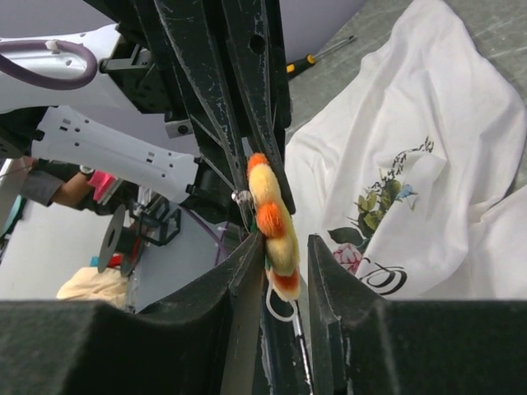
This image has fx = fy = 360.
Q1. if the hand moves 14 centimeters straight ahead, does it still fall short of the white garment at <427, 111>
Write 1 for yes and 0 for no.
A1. 1

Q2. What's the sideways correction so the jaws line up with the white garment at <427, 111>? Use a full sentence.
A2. The arm's lateral step to align the jaws with the white garment at <427, 111> is 6.4 inches right.

